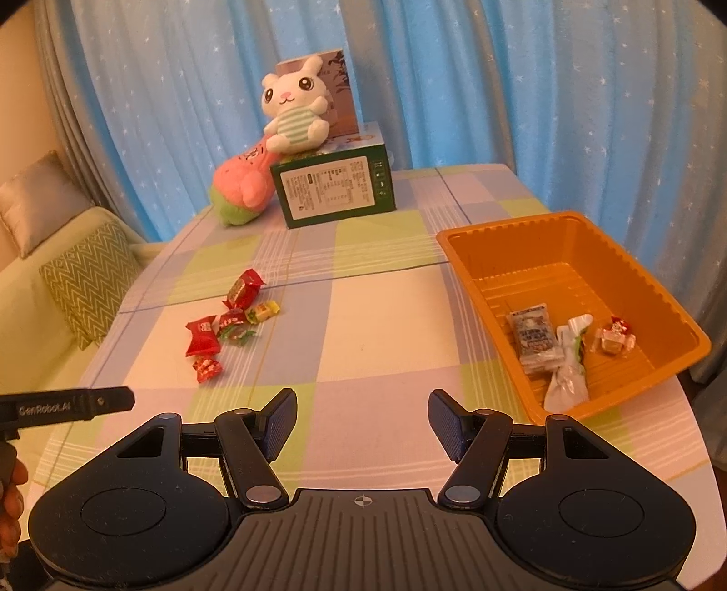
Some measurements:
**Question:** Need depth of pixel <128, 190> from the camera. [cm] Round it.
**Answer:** 119 cm

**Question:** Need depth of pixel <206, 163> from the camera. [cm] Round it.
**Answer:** 102 cm

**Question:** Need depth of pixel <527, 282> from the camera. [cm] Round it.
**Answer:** 40 cm

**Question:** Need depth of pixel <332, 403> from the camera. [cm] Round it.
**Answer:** 32 cm

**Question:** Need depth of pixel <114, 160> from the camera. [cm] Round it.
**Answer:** 108 cm

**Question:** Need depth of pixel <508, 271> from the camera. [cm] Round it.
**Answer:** 41 cm

